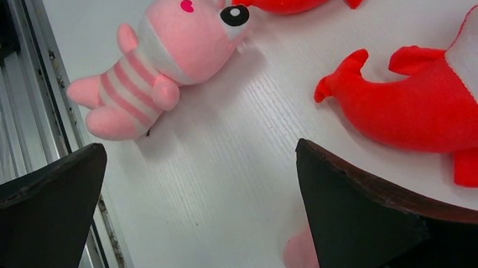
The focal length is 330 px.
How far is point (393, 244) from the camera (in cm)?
6.9
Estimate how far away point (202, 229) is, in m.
0.327
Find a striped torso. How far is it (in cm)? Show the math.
Position in the image: (127, 85)
Opposite edges: (111, 68), (157, 118)
Span in the image = √((157 − 111)² + (118 − 68)²) = 68 px
Physical span ≈ 7.3 cm
Depth = focal length × physical span ÷ span in the image = 330 × 7.3 ÷ 68 = 35.4 cm
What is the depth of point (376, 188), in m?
0.088
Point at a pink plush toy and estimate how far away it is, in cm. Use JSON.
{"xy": [189, 34], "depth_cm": 30.4}
